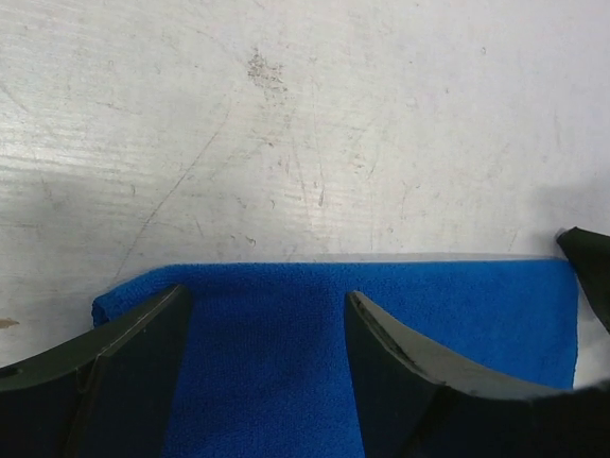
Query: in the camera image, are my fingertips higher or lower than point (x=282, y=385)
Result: higher
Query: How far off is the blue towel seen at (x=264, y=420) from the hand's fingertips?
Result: 0.055 meters
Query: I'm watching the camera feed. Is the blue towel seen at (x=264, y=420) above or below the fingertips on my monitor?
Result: below
